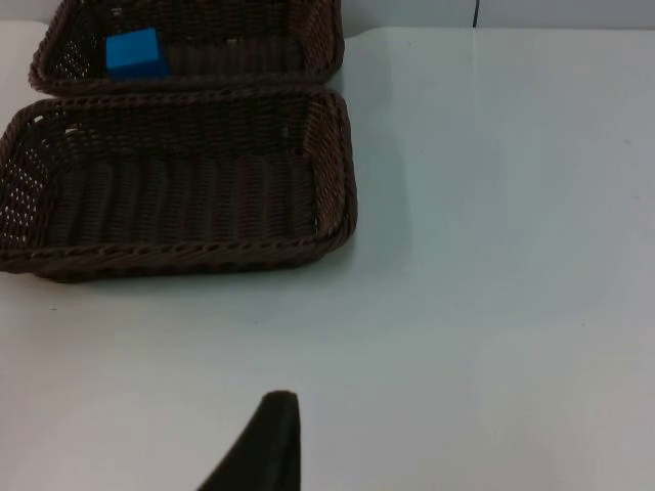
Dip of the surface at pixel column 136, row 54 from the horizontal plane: 5°
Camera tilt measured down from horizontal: 48°
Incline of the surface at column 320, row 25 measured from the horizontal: 61°
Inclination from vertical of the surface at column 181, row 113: 15°
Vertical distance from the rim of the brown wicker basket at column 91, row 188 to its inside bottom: 2 inches
